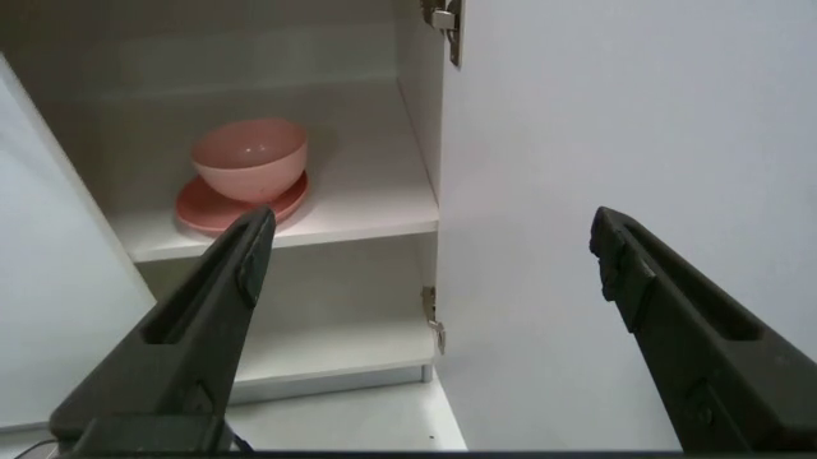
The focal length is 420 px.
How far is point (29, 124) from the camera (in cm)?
36.0
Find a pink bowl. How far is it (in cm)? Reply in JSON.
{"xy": [250, 153], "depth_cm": 57.4}
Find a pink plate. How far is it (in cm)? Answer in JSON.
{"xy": [208, 211], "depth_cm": 51.3}
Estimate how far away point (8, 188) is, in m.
0.390
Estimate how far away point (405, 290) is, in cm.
77.1
